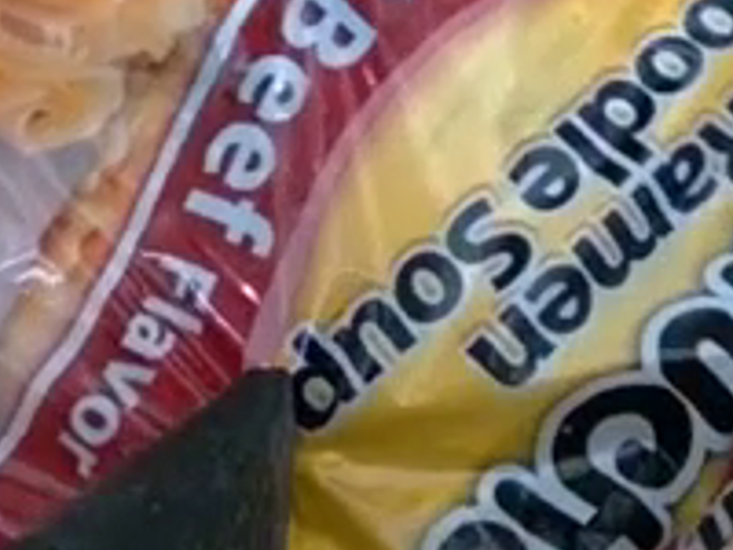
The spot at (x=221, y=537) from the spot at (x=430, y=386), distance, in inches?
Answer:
My estimate is 0.9 inches.
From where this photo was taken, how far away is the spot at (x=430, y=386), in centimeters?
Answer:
Depth: 9.5 centimeters.
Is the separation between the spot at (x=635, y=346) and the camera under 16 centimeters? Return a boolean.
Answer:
true
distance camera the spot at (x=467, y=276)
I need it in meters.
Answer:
Looks like 0.098 meters.
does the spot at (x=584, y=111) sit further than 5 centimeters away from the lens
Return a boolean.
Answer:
true
